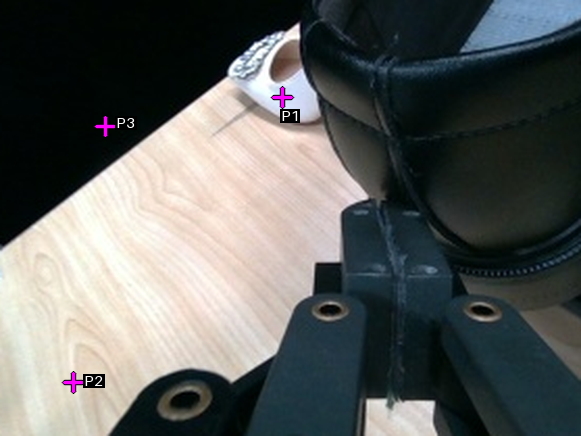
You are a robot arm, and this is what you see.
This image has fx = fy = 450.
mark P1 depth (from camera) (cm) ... 38
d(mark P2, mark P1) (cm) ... 26
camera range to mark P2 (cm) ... 32
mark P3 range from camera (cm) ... 61
